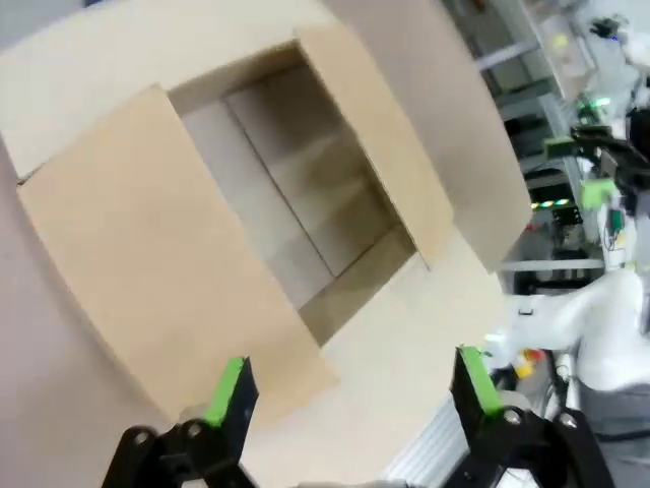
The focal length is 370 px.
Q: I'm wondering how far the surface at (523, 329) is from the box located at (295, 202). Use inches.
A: 20.7 in
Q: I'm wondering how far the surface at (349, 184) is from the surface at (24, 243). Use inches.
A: 14.4 in
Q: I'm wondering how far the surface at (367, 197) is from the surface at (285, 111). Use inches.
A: 5.8 in
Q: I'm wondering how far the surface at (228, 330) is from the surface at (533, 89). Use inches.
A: 68.7 in
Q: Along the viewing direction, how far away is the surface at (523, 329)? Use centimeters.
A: 64.1 cm
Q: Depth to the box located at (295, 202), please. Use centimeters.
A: 40.5 cm
